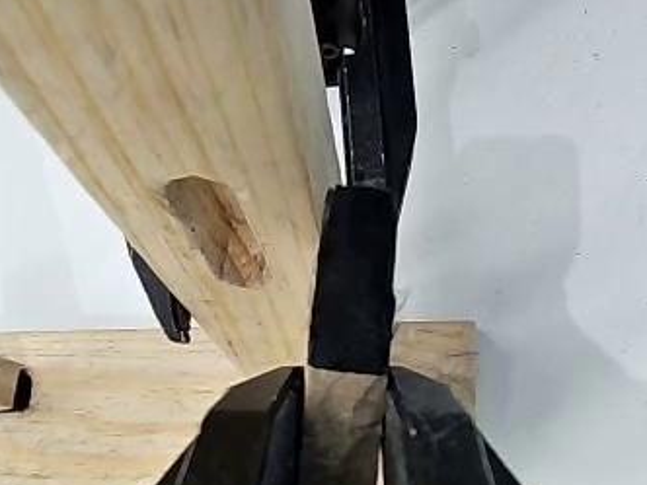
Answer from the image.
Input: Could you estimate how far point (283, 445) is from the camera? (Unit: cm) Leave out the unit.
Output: 7.9
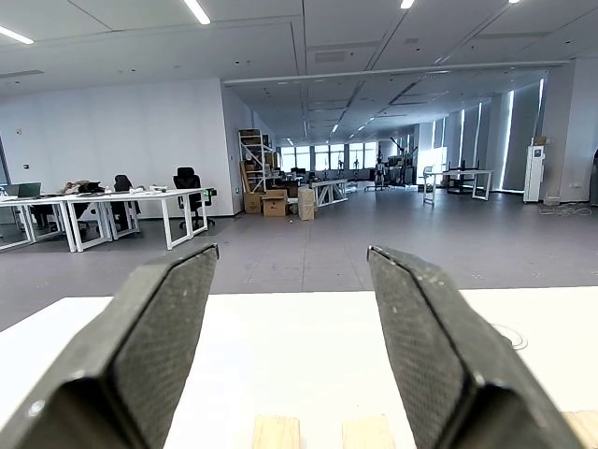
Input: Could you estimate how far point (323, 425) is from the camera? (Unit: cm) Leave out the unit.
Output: 23.9
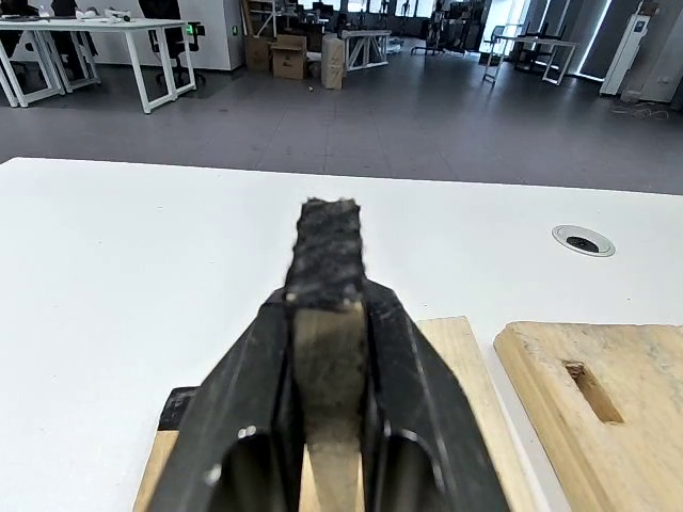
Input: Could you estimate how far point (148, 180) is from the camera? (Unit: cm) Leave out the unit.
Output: 37.2
